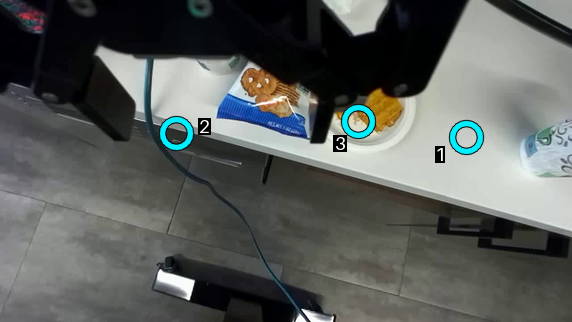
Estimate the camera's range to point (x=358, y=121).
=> ~47.1 cm
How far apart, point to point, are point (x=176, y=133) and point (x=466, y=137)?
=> ~44.4 cm
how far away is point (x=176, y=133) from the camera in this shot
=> ~52.7 cm
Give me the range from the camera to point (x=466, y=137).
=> ~48.3 cm
